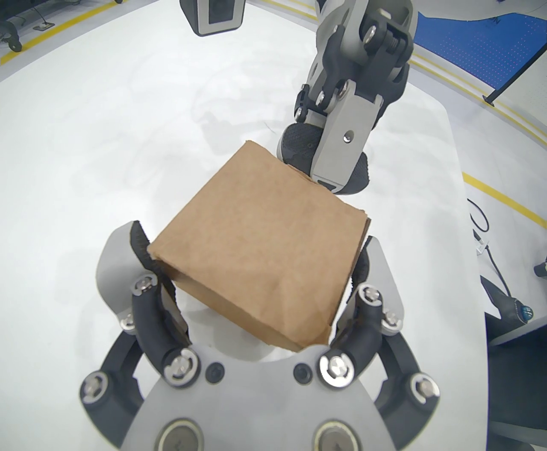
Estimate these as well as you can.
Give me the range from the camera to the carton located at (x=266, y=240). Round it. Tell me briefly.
Roughly 0.09 metres from the viewpoint.
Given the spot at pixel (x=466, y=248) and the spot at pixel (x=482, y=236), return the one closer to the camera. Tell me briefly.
That's the spot at pixel (x=466, y=248).
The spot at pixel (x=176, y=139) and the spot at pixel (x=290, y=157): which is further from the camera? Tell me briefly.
It's the spot at pixel (x=176, y=139).
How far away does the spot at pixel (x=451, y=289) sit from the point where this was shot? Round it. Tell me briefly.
About 0.21 metres from the camera.
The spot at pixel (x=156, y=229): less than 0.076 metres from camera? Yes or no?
No
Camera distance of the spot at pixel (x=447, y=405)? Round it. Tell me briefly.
The camera is 0.15 metres from the spot at pixel (x=447, y=405).
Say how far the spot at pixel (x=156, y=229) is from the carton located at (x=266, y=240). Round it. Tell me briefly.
0.11 metres
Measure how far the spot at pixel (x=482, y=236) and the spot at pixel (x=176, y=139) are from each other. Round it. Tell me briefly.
1.68 metres
